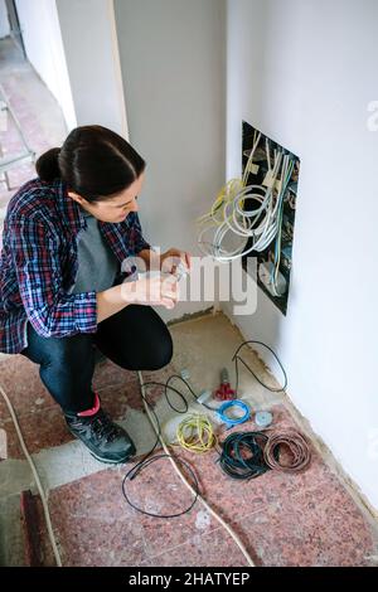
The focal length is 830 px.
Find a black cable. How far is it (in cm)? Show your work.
Location: (228, 445)
Edge pixels: (127, 503), (286, 377)
Span in the image = sqrt((286 - 127)^2 + (503 - 377)^2) = 203 px
Actual span ≈ 69.4 cm
Distance from the camera = focal length * actual span / span in the image = 830 * 69.4 / 203 = 283.8 cm
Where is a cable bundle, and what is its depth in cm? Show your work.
Location: (248, 218)
Edge pixels: (217, 260), (284, 153)
Span in the image = sqrt((284 - 217)^2 + (260 - 153)^2) = 126 px
Actual span ≈ 43.7 cm
Distance from the camera = focal length * actual span / span in the image = 830 * 43.7 / 126 = 287.9 cm
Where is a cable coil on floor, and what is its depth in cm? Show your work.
Location: (294, 449)
Edge pixels: (266, 446), (310, 456)
Span in the image = sqrt((310 - 266)^2 + (456 - 446)^2) = 45 px
Actual span ≈ 15.6 cm
Distance from the camera = focal length * actual span / span in the image = 830 * 15.6 / 45 = 287.7 cm
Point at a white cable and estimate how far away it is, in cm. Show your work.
Location: (188, 485)
Edge pixels: (137, 372), (251, 566)
Span in the image = sqrt((251 - 137)^2 + (566 - 372)^2) = 225 px
Actual span ≈ 72.0 cm
Distance from the camera = focal length * actual span / span in the image = 830 * 72.0 / 225 = 265.6 cm
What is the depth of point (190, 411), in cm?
303.6
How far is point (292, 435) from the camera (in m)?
2.914
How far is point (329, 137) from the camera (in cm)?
236.5
